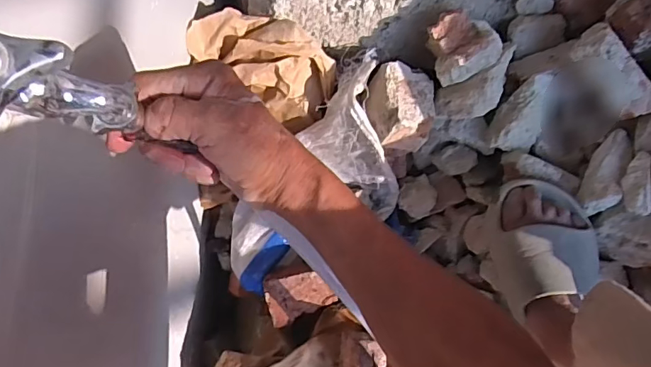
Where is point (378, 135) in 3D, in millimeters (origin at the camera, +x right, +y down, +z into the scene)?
(68, -60, 629)

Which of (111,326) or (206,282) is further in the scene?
(206,282)

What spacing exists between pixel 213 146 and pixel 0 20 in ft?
0.423

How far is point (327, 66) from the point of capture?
64.2cm

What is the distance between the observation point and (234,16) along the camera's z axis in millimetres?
606

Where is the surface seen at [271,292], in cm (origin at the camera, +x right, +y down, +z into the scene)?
(-7.1, 14.3, 64.1)

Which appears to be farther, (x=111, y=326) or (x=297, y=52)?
(x=297, y=52)

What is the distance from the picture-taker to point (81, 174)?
1.232 feet

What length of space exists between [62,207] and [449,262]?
0.499 m

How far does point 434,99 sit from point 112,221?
16.04 inches

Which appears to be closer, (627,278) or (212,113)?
(212,113)

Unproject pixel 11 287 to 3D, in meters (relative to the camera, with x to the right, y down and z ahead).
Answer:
(-0.188, 0.062, 0.299)

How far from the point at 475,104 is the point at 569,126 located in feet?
0.405

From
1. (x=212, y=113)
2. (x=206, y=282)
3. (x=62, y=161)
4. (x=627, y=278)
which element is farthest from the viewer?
(x=206, y=282)

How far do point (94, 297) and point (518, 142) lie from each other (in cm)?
50.0

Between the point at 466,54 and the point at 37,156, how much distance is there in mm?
460

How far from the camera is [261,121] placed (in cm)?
31.1

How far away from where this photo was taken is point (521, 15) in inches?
25.35

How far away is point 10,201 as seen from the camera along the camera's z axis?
0.293 meters

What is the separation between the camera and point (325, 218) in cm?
30.8

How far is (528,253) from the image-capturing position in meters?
0.539

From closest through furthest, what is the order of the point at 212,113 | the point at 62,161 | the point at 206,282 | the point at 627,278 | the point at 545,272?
the point at 212,113
the point at 62,161
the point at 545,272
the point at 627,278
the point at 206,282

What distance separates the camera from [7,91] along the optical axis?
0.688 ft
